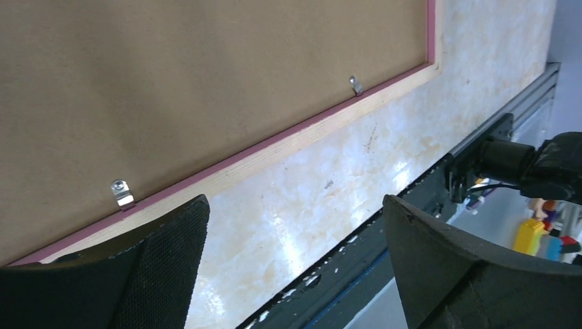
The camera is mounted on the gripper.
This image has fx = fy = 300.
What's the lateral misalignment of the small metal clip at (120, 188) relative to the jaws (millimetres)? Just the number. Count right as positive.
-108
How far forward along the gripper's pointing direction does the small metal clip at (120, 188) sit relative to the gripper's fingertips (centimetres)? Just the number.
2.3
